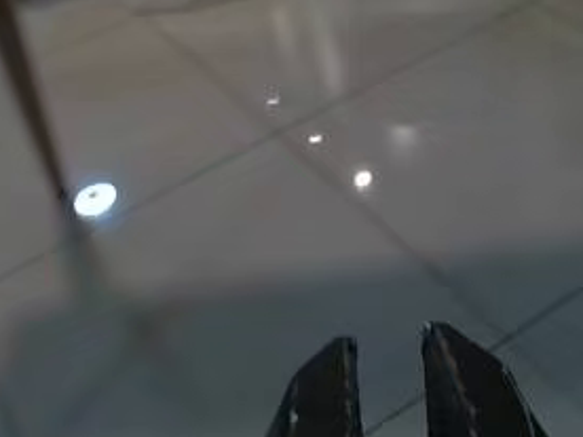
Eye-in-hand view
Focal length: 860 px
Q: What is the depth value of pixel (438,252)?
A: 1055 mm
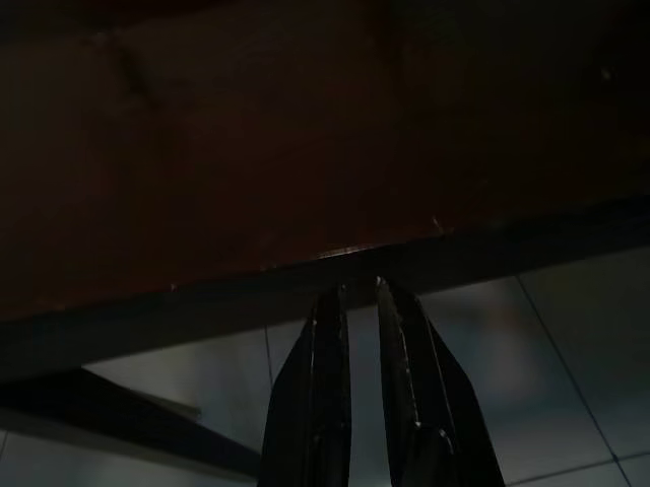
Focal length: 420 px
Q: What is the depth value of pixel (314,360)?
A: 79 mm
